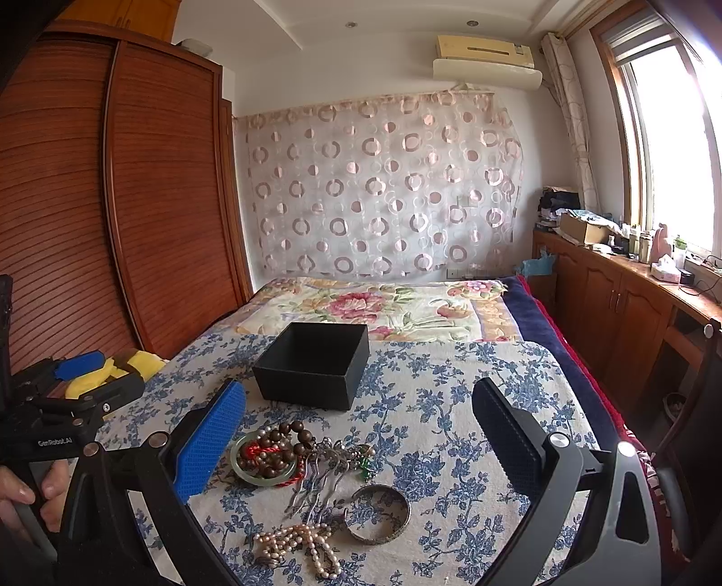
Prompt: Distance of the blue-flowered cloth at pixel (451, 406) from camera < 0.5 m? (Y/N)
Response: Y

Prompt: i need the depth for the surface at (400, 258)
Response: ~2.23 m

Prompt: Could you estimate how far the surface at (179, 319) is from the camera?
Response: ~1.03 m

Prompt: Give me the depth of the surface at (398, 253).
Response: ~2.22 m

Prompt: I need to know which of the surface at (277, 91) and the surface at (534, 98) is farther from the camera.
Response: The surface at (277, 91)

Prompt: The surface at (277, 164) — depth?
Response: ~2.07 m

